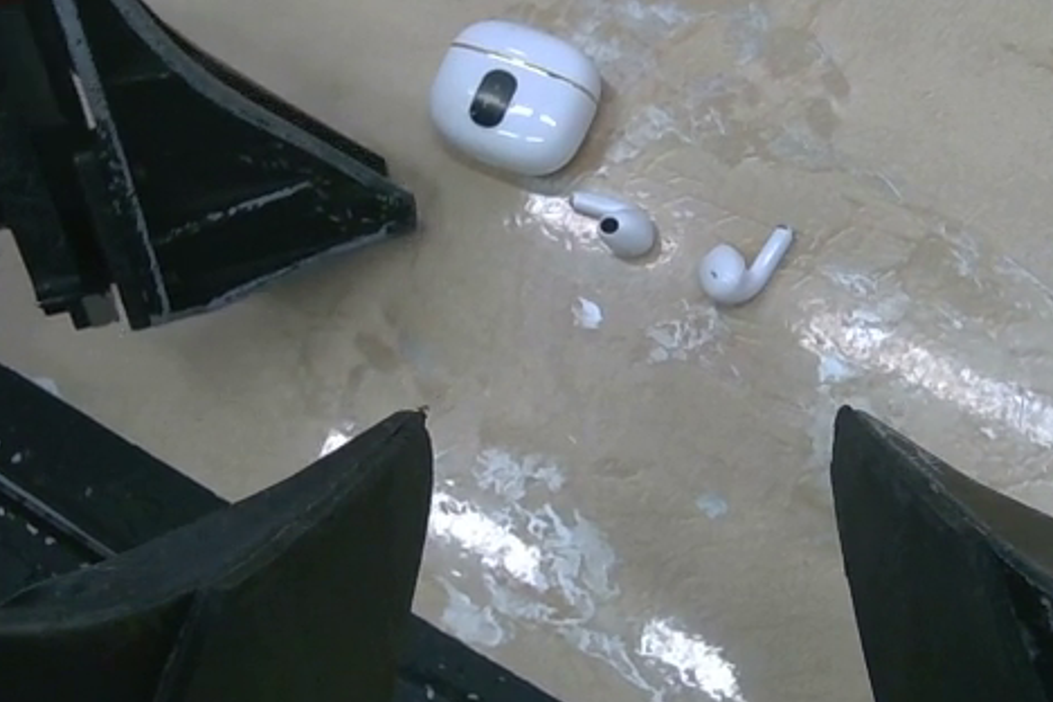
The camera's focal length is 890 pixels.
is the white charging case at (516, 91) thinner than 40 millimetres across
Format: JSON -> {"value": false}
